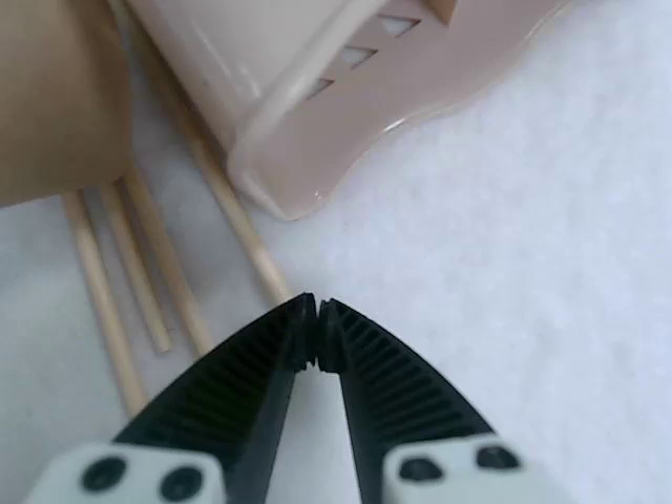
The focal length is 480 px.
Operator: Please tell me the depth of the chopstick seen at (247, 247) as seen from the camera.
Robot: Approx. 13.9cm
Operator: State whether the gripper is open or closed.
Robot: The gripper is closed, with its fingertips together.
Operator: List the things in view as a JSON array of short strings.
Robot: ["thin pale wooden sticks", "tan-brown object", "glossy beige-pink item with a wavy edge and triangular cutouts", "black ribbed gripper fingers with white mounts", "white surface"]
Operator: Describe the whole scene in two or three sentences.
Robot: Several thin, pale wooden sticks lie on a white surface, partly covered by a tan-brown object at the left. A glossy beige-pink item with a wavy edge and small triangular cutouts is at the top. Two black ribbed fingers with white mounts reach in from the bottom.
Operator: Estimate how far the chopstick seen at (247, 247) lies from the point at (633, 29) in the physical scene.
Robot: Approx. 12.8cm
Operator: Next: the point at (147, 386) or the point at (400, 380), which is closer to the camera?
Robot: The point at (400, 380)
